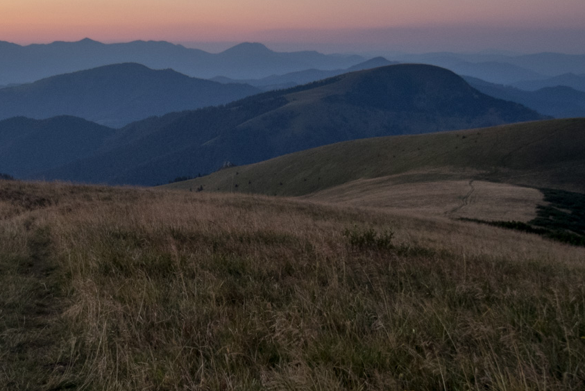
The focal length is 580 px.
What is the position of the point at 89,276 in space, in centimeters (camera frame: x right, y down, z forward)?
(-292, 117, 789)

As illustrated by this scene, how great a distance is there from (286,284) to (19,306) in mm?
3717

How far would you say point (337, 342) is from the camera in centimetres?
560

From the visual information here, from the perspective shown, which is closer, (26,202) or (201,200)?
(26,202)

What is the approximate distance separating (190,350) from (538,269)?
8.15 metres

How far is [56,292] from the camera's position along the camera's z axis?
8037 millimetres

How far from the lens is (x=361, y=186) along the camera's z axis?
74.5 metres

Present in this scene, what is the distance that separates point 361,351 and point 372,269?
375cm

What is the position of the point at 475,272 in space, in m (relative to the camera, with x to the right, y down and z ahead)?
(2.75, 1.29, 9.94)

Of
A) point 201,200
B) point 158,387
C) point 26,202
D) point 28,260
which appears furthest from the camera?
point 201,200

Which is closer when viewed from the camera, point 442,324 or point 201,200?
point 442,324

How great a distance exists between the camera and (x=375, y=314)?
6648mm

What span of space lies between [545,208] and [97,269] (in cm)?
5007

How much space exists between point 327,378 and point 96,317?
294cm

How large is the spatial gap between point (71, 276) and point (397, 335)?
198 inches

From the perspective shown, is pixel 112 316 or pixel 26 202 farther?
pixel 26 202

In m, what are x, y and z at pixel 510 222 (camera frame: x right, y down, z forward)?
(14.45, 2.29, 44.99)

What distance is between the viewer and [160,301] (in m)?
7.05

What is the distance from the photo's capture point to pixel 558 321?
662cm

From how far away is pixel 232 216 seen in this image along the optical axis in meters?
17.7

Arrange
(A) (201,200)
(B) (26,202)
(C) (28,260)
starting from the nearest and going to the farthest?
(C) (28,260) < (B) (26,202) < (A) (201,200)

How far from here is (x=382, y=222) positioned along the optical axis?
28.6 metres

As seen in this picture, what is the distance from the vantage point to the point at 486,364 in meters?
5.12
